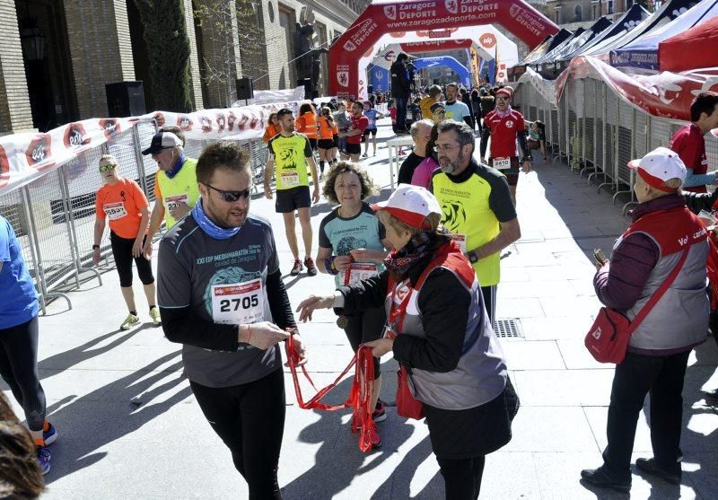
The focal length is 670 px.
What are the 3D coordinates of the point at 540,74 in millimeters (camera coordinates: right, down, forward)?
(5251, -5082, 19344)

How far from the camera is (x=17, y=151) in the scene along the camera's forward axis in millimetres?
7012

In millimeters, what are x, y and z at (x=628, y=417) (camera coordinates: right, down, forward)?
(1372, 854, 3406)

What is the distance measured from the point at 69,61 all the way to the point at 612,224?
19.8 metres

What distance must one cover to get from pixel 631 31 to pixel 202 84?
20455 millimetres

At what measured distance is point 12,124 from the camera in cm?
1329

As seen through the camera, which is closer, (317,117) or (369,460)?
(369,460)

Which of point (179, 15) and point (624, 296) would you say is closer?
point (624, 296)

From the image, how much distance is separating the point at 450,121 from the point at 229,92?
2402 cm

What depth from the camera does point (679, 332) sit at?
10.5ft

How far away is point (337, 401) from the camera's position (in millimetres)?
4910

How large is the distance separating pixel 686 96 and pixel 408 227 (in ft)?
17.2

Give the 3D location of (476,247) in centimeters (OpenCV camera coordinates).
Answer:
(75, -2, 428)

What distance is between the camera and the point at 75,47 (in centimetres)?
1870

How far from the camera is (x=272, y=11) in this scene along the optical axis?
35.3m

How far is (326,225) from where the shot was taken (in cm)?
450

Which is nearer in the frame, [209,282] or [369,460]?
[209,282]

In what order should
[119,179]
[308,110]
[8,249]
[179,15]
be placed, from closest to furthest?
[8,249] < [119,179] < [308,110] < [179,15]

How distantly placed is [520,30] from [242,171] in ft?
79.7

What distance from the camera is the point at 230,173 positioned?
2.87m

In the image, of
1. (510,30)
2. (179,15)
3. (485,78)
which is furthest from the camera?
(485,78)

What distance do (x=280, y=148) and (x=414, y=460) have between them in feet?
17.4

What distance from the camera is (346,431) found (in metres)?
4.43
